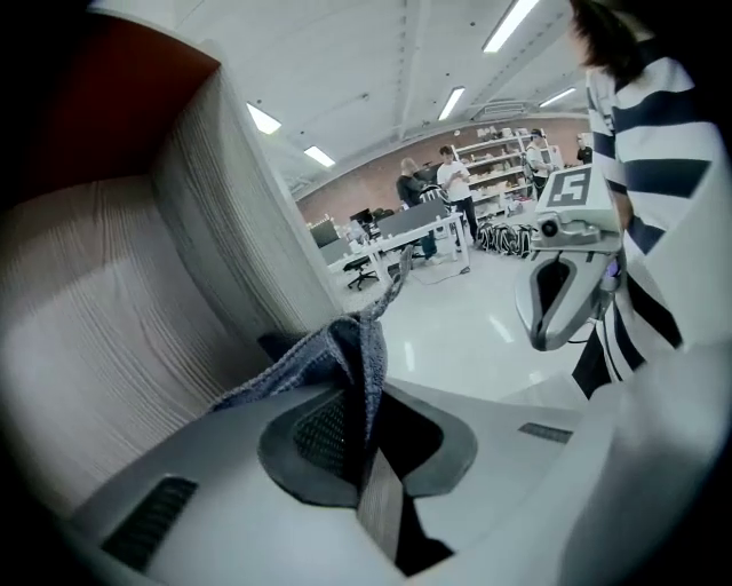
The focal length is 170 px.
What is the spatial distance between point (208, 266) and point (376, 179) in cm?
484.0

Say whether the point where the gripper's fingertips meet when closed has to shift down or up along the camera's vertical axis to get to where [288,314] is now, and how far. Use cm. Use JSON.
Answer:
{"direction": "up", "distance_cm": 3.8}

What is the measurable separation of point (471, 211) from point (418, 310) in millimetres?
1933

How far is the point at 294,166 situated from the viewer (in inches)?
114.93

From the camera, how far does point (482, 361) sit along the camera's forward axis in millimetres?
1089

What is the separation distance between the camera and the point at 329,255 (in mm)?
2218

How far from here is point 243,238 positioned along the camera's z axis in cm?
10.0

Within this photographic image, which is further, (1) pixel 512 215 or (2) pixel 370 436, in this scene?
(1) pixel 512 215

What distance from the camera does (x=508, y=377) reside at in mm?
878

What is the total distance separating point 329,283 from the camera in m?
0.113

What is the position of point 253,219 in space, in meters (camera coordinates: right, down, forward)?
(-0.069, -0.047, 0.093)

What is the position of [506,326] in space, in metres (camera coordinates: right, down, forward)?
(1.215, 0.281, 1.192)

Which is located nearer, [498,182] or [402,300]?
[402,300]

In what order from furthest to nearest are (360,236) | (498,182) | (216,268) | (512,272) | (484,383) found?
(498,182), (360,236), (512,272), (484,383), (216,268)

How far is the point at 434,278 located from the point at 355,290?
159.7 cm

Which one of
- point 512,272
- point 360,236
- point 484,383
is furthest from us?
point 360,236

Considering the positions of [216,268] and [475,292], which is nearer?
[216,268]

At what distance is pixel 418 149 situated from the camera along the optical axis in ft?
11.282

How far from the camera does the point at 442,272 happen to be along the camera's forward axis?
2.364 metres

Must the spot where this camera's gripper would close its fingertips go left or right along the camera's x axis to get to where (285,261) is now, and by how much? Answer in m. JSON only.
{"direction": "left", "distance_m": 0.058}

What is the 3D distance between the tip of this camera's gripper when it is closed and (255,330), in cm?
11.4

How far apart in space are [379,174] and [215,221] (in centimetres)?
485.4

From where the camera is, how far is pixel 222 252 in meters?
0.107

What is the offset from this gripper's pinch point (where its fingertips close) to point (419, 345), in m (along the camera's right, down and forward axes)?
(0.521, 0.427, 1.411)

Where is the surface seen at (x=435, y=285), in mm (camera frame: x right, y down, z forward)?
(974, -108, 2194)

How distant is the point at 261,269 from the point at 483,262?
268.6cm

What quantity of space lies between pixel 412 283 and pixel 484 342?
1.457m
